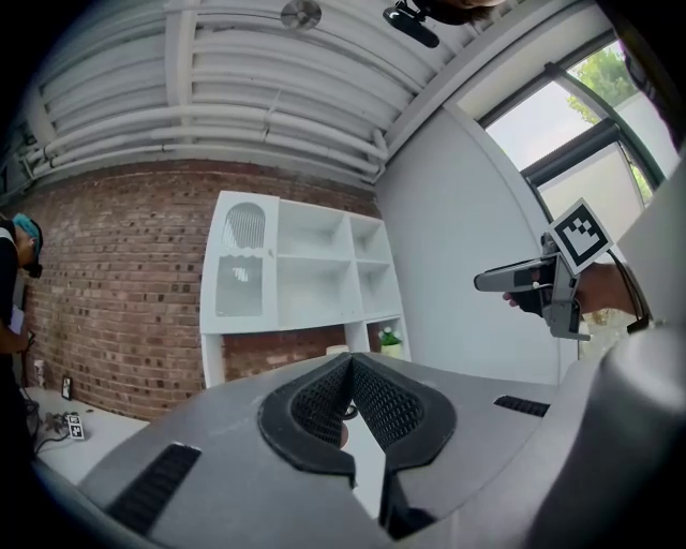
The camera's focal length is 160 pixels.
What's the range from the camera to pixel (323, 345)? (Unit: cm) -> 95.3 cm
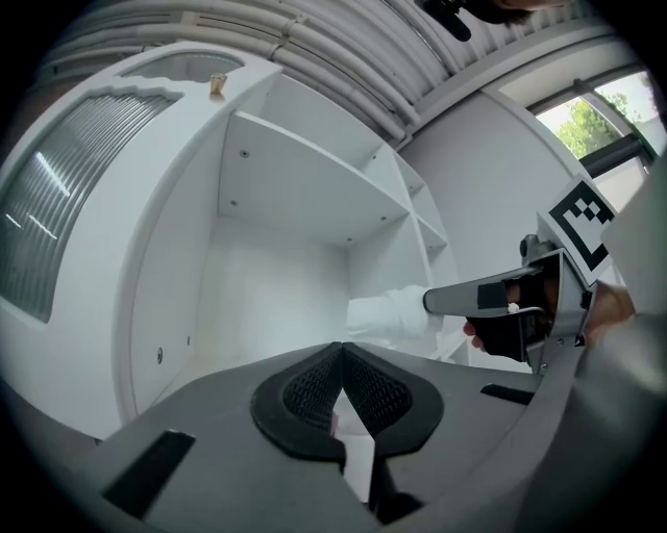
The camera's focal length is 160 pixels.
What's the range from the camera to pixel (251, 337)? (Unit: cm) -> 28.1 cm
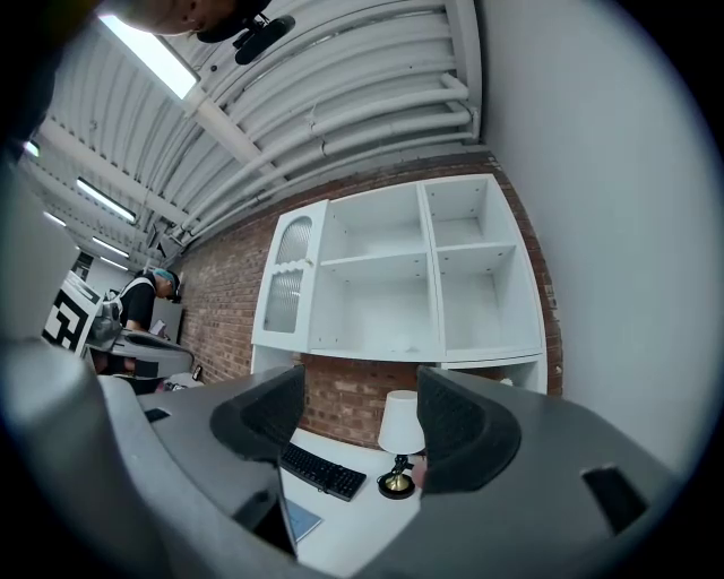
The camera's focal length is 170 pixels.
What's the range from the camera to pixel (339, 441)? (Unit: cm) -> 66.6 cm
